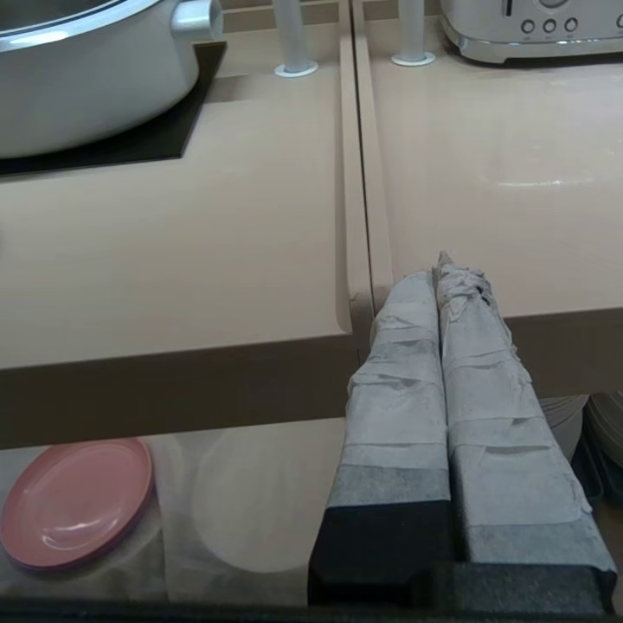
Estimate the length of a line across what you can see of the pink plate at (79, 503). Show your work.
True size ≈ 18.8 cm
Endpoints: (1, 513), (147, 496)
Size in the image = √((147 − 1)² + (513 − 496)²) = 147 px
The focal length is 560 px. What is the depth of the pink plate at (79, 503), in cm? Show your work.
Depth = focal length × true size / size in the image = 560 × 18.8 / 147 = 71.6 cm
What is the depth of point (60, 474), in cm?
73.0
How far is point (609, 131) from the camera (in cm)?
51.1
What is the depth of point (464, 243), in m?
0.401
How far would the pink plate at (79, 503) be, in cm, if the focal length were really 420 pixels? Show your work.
Depth = focal length × true size / size in the image = 420 × 18.8 / 147 = 53.7 cm
